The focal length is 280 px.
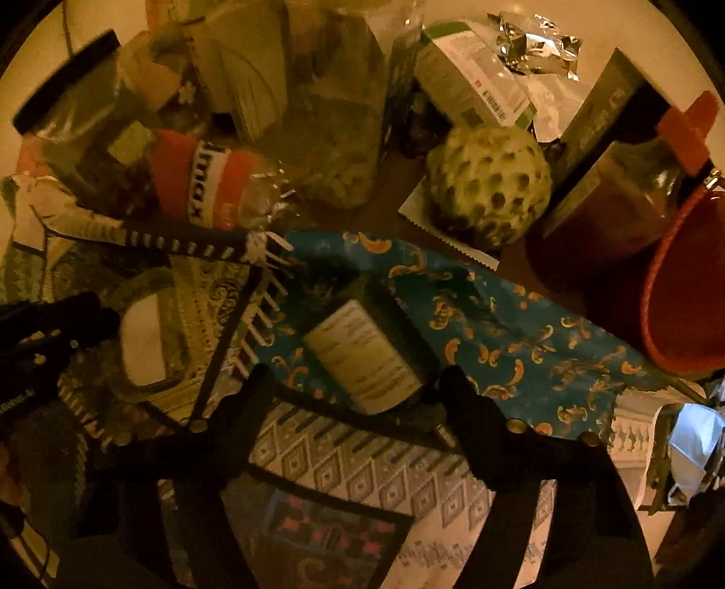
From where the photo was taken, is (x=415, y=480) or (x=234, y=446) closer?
(x=234, y=446)

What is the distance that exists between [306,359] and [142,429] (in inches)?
4.54

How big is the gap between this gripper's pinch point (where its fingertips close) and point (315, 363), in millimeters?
23

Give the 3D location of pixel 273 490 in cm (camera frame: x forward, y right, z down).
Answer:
(11.3, -4.1, 9.6)

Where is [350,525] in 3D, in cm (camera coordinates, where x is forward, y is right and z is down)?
(10.7, -0.2, 11.4)

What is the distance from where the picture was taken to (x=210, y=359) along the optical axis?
0.135 meters

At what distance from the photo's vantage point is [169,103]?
14.3 cm

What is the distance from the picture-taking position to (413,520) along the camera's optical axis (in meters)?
0.108

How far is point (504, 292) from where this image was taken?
117 millimetres

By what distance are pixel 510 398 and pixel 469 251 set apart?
9.1 centimetres

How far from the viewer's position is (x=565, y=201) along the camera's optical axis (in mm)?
123

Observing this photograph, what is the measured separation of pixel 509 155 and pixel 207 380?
7.67 inches

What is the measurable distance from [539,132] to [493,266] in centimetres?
15.2

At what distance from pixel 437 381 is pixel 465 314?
0.168ft

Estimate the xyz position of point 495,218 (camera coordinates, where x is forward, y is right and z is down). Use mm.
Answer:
(119, 68, -39)

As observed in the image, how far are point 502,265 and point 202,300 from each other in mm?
185

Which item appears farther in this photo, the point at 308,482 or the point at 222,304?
the point at 222,304

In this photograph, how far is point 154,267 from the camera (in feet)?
0.494

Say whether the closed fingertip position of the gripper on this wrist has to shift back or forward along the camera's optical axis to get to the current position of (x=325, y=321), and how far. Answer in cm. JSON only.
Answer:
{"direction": "back", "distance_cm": 3.0}

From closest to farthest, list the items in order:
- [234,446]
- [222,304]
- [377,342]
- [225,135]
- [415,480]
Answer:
1. [234,446]
2. [377,342]
3. [415,480]
4. [222,304]
5. [225,135]

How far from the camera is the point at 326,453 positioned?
12.2 centimetres

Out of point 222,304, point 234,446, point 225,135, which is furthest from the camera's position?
point 225,135

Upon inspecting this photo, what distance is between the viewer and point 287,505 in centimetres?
11.0

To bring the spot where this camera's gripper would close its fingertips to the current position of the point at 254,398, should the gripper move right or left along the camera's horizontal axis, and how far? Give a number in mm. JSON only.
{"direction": "left", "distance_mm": 34}

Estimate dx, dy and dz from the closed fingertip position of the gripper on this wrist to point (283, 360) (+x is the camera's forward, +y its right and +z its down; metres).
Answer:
(0.008, -0.037, -0.006)

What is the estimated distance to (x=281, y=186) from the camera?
0.120 metres

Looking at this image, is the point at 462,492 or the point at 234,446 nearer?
the point at 234,446
